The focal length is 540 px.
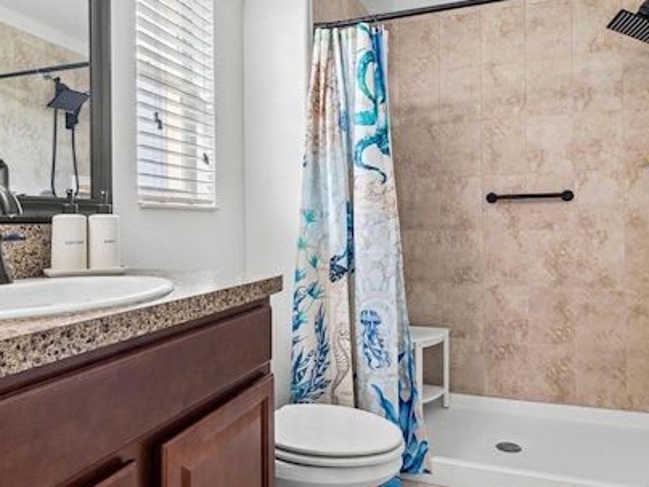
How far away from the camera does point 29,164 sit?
4.13 feet

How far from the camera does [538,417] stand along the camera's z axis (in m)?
2.96

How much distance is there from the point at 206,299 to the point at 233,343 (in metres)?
0.15

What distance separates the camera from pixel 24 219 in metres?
1.24

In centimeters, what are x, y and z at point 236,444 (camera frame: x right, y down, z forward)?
(-17, 38, 107)

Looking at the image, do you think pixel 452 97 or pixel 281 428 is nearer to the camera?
pixel 281 428

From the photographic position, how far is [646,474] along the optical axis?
7.50ft

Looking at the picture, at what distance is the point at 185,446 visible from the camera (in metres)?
0.89

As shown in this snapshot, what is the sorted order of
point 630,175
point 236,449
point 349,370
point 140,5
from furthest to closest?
1. point 630,175
2. point 349,370
3. point 140,5
4. point 236,449

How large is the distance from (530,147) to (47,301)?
2.58 m

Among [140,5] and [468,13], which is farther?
[468,13]

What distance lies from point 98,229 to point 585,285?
250 centimetres

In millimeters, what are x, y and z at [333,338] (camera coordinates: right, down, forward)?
(33, 369, 2170)

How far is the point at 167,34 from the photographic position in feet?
5.86

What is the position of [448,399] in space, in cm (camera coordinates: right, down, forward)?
(69, 86, 309)

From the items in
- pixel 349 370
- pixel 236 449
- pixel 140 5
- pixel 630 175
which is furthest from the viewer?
pixel 630 175

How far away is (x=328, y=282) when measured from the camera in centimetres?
216

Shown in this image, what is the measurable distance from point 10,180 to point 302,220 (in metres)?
1.12

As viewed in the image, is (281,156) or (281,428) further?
(281,156)

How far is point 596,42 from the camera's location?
281 cm

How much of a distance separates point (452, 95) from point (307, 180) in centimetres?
136

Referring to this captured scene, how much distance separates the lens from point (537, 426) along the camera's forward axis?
9.29 feet

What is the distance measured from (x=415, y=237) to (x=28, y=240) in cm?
229
